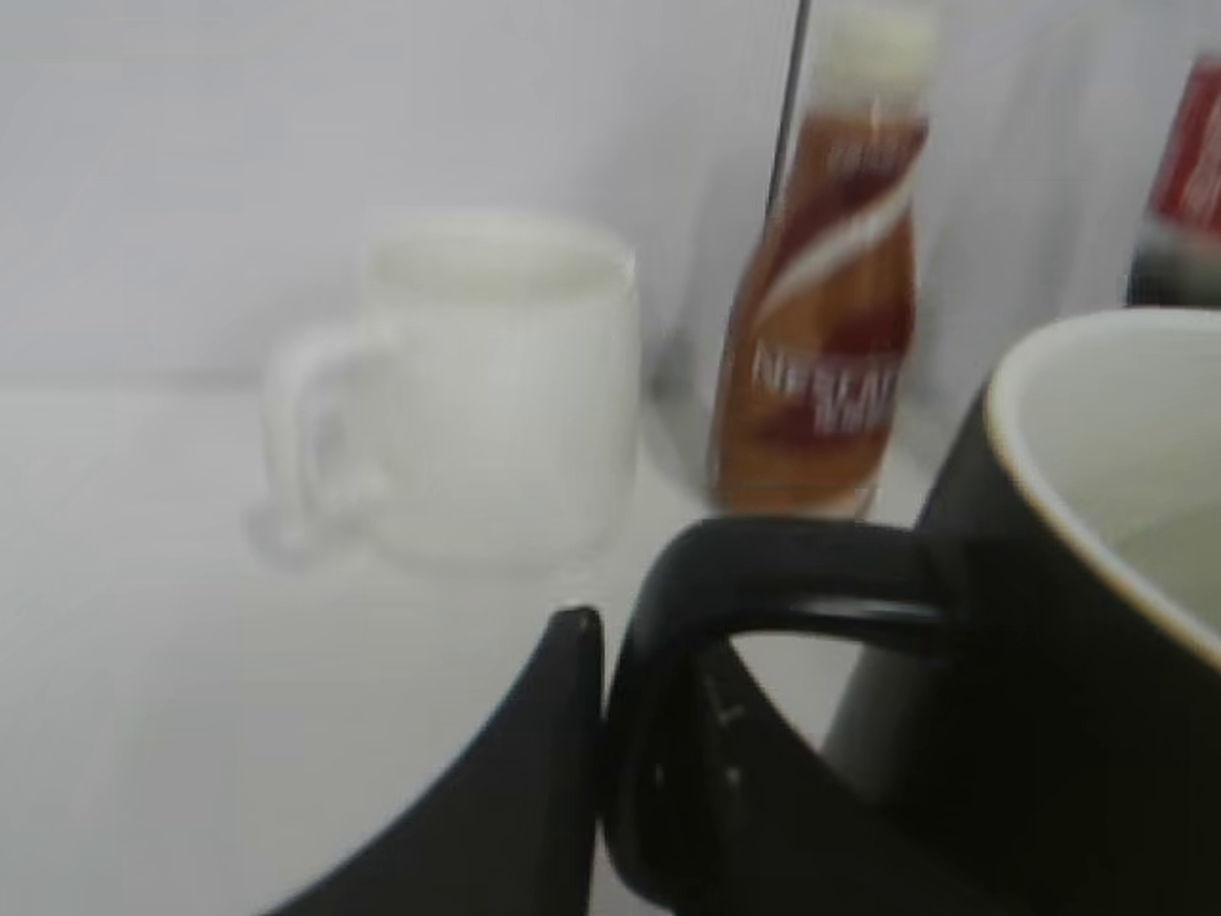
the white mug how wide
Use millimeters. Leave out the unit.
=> 105
